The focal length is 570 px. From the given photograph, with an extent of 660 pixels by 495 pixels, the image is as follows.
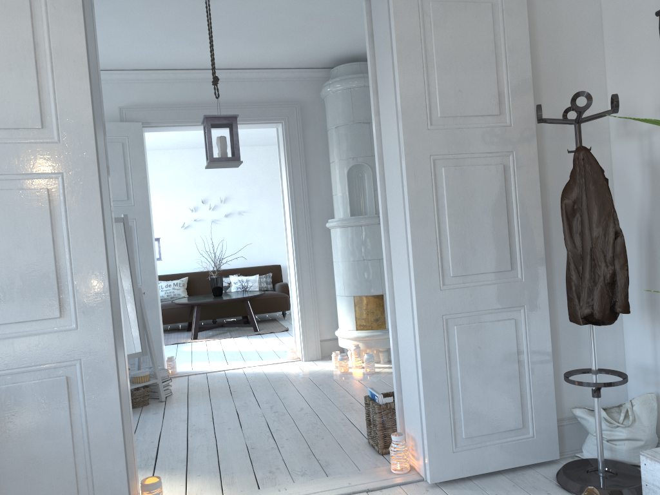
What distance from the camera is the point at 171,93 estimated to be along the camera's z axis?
5.28m

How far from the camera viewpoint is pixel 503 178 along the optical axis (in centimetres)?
263

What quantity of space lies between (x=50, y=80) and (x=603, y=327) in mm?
2729

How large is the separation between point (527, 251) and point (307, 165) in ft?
10.7

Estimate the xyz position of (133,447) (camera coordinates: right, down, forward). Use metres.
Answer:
(-0.89, 0.86, 2.59)

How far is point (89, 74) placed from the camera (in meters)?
2.29

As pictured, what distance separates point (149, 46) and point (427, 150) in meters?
3.00

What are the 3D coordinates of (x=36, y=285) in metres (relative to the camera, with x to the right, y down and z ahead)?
(-1.10, 0.10, 2.14)

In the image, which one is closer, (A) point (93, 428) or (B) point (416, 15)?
(A) point (93, 428)

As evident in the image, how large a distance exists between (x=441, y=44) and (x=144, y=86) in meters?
3.51

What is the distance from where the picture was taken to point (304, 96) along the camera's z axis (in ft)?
18.3

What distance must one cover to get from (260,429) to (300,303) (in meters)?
2.05

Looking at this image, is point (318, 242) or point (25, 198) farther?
point (318, 242)

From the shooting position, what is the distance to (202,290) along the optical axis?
8.95m

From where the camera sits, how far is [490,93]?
261cm

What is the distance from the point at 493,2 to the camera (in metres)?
2.62

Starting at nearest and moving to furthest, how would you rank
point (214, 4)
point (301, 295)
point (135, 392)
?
1. point (214, 4)
2. point (135, 392)
3. point (301, 295)

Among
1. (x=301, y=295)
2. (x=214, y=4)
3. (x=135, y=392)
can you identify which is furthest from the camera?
(x=301, y=295)

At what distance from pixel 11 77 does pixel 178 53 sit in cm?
287

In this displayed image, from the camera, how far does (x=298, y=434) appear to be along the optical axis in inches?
135

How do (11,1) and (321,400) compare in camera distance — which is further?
(321,400)

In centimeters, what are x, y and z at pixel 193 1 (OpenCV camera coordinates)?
(-91, -171, 382)

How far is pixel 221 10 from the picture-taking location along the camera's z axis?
13.1 feet
